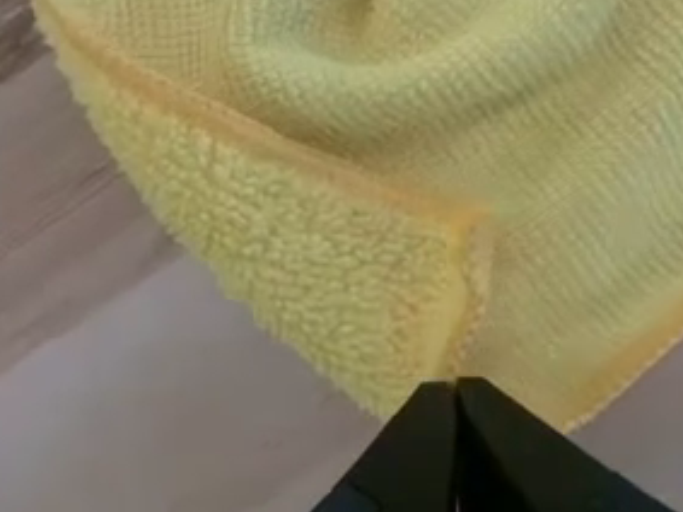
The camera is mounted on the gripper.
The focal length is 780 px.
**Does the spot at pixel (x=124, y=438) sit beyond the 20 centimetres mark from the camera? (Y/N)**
N.

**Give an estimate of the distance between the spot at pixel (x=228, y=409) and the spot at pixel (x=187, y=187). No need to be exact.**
4 centimetres.

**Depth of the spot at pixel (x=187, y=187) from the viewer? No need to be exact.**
13 centimetres.

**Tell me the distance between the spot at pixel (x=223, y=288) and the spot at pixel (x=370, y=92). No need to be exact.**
4 centimetres.

